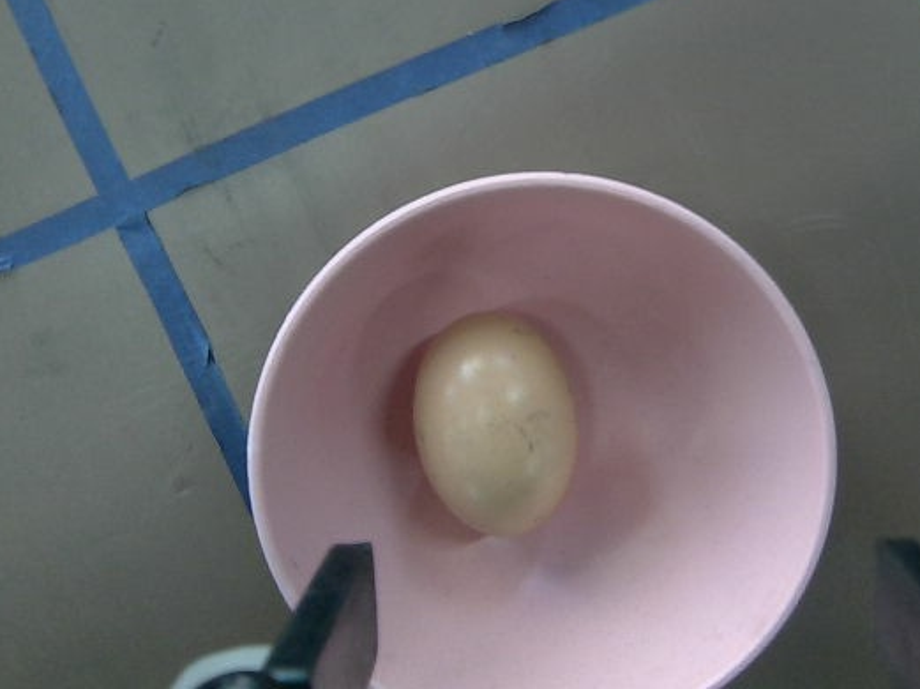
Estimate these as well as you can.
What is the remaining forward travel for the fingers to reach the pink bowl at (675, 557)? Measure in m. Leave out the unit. 0.058
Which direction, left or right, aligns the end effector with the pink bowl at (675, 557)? right
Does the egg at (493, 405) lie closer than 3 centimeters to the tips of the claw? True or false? false
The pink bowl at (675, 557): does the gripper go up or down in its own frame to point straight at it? down
